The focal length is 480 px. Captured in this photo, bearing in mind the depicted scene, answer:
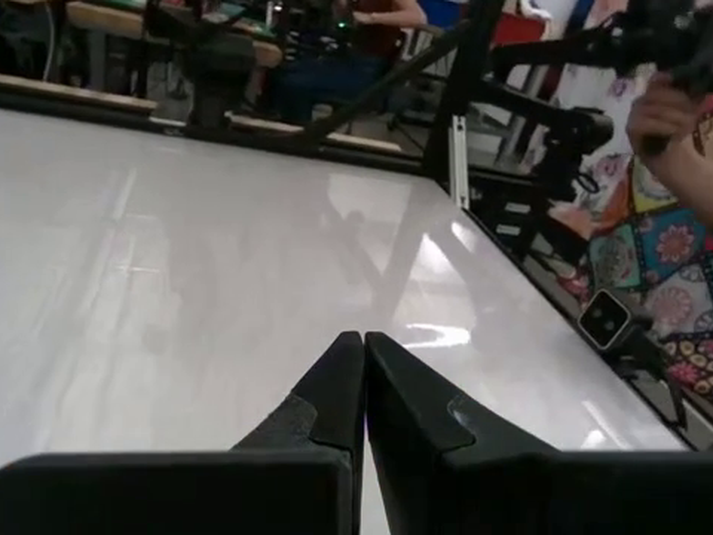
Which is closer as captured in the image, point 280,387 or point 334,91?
point 280,387

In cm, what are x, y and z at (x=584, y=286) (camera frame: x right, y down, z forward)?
(118.3, 9.8, 261.1)

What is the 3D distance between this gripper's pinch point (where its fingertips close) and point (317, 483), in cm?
7.5

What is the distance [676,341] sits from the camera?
2109 millimetres

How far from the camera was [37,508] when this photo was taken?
35 millimetres

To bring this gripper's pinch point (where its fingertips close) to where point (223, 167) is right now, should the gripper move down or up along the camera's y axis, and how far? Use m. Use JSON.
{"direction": "up", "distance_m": 0.151}

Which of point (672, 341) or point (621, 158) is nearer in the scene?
point (672, 341)

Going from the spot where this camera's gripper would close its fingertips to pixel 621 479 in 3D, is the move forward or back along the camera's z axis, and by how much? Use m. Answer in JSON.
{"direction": "back", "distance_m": 0.073}

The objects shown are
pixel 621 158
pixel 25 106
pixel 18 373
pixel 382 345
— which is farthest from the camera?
pixel 621 158

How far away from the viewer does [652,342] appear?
42.9 cm

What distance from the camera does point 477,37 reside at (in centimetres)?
69.7

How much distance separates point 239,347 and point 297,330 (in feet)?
0.169

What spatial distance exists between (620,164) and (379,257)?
2.417 meters

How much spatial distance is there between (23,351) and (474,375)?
1.033ft

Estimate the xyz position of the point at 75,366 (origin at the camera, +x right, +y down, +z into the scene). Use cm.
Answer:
(-17.1, 6.0, 27.7)

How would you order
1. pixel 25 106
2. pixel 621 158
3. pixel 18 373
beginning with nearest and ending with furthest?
1. pixel 18 373
2. pixel 25 106
3. pixel 621 158

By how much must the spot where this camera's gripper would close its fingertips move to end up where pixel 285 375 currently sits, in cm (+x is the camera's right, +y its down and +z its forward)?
(-4.9, 5.3, 21.4)

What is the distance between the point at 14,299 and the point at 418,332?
1.005 feet

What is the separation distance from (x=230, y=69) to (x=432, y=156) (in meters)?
0.337

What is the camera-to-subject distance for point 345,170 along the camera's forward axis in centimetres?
73.5

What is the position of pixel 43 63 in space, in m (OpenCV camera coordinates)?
(-1.176, -0.769, 1.712)

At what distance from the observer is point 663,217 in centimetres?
223.2

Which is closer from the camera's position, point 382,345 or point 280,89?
point 382,345

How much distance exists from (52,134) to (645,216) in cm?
244.6

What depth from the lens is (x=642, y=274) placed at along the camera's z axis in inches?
90.49

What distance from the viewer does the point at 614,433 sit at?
37.0cm

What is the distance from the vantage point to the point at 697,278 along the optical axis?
6.771 ft
